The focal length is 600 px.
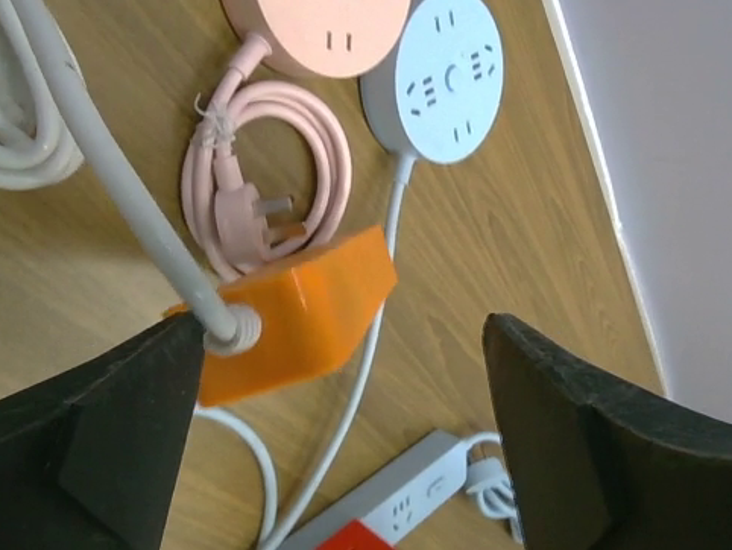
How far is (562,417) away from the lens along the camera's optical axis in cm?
9.3

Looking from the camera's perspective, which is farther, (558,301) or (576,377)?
(558,301)

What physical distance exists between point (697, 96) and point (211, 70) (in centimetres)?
37.1

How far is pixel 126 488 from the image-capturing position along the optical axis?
0.103m

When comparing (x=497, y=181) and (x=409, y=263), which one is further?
(x=497, y=181)

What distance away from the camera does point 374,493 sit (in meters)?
0.408

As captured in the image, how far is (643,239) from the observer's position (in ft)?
2.079

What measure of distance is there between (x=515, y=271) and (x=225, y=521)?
0.298 m

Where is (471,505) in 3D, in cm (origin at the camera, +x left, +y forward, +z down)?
(-9.6, 54.5, 20.9)

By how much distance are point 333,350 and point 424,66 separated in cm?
21.7

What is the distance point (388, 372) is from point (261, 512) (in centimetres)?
12.1

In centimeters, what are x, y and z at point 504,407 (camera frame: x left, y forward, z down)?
(-3.1, 13.2, 2.9)

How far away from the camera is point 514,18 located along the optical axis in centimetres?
42.0

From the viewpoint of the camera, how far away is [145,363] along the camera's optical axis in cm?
11.1

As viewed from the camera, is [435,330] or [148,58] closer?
[148,58]

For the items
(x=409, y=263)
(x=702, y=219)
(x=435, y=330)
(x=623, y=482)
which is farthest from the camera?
(x=702, y=219)

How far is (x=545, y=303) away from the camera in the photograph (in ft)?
1.817

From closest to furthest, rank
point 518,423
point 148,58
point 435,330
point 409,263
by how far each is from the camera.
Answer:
point 518,423, point 148,58, point 409,263, point 435,330

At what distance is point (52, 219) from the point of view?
239 millimetres

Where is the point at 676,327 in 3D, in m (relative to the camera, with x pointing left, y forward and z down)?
(-0.388, 0.739, 0.065)

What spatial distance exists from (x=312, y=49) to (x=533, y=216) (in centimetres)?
28.8

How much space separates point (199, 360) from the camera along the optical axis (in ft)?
0.486

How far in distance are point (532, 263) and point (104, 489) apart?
46.6 centimetres
